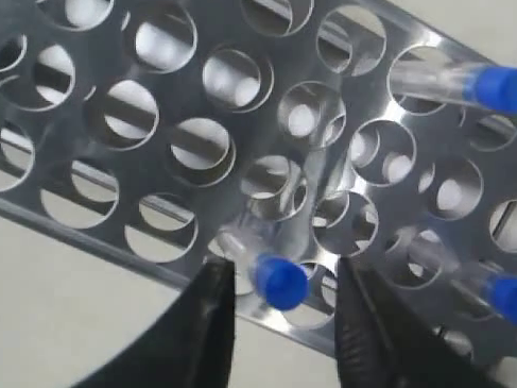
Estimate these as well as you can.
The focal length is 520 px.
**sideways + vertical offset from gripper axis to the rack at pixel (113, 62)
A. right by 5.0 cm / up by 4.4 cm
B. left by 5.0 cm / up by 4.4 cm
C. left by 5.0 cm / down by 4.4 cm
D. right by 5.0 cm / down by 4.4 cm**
B

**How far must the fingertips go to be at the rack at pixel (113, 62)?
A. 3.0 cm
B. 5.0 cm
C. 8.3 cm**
C

